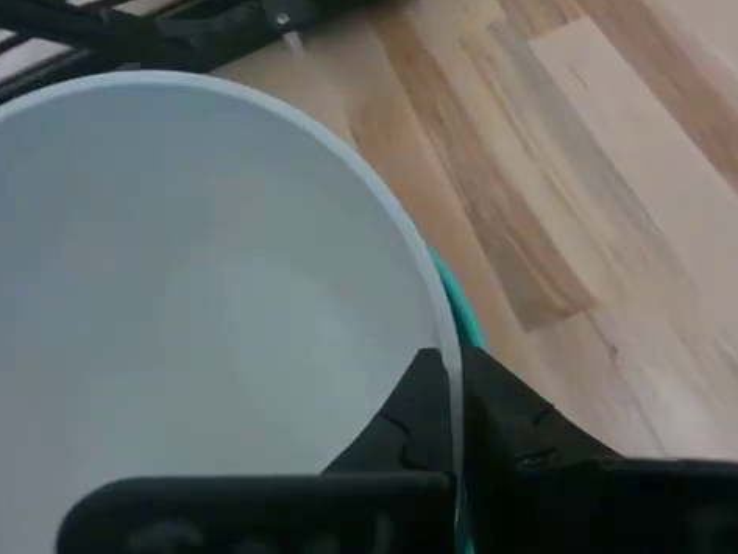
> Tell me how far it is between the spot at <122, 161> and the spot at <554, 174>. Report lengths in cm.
23.1 cm
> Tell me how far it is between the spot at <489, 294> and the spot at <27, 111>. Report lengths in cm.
21.1 cm
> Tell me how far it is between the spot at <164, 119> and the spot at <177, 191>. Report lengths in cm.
2.0 cm
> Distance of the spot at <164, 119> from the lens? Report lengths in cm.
12.6 cm
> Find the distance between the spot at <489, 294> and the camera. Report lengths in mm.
268 mm
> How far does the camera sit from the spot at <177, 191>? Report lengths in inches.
5.5 in
